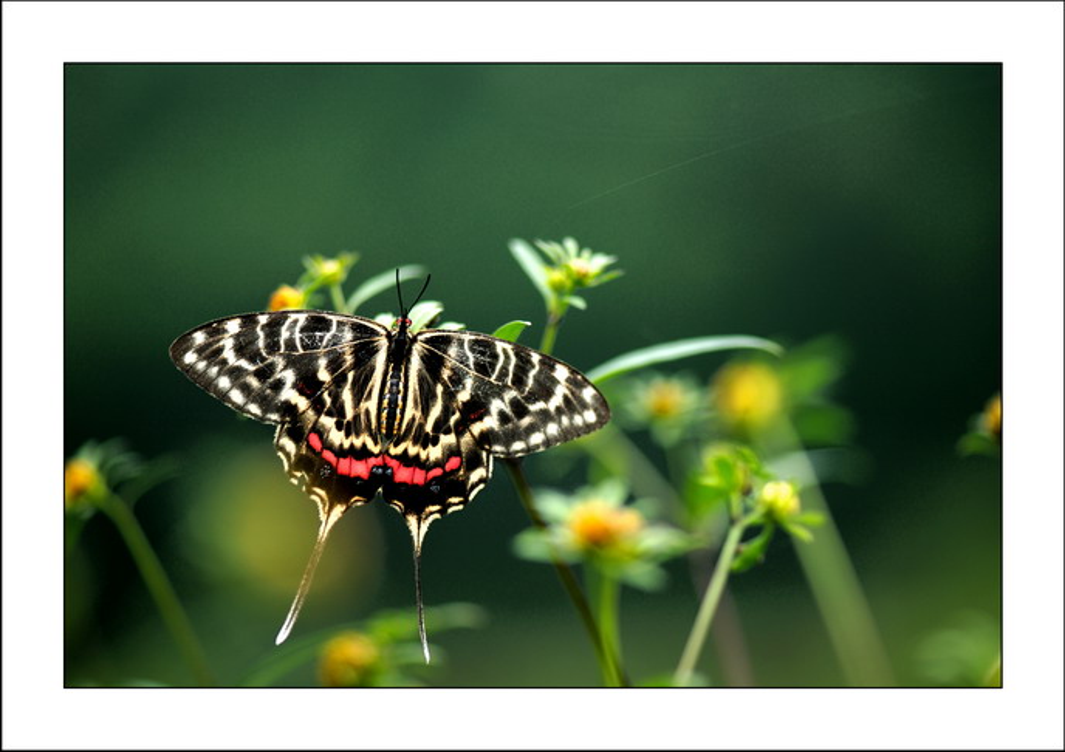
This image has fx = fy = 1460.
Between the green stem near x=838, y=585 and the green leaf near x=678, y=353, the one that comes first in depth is the green leaf.
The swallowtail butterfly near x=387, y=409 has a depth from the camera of 9.9 inches.
